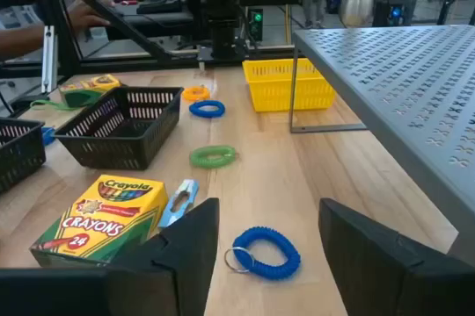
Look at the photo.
> How far to the left or right of where the gripper is pointing is the yellow Crayola crayon box seen at x=109, y=220 in millimetres? Answer in JSON. Use signs: + is right.
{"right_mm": -127}
> Is the gap between the fingertips and the black slotted basket seen at x=5, y=146 smaller than 200 millimetres? Answer in JSON.
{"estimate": false}
> Am I supposed to move up or down in my camera frame to point at the yellow Crayola crayon box seen at x=109, y=220? Answer in JSON.
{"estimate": "down"}
> How far does the hand need to go straight ahead to be even with the yellow Crayola crayon box seen at x=109, y=220 in millimetres? Answer in JSON.
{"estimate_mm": 111}
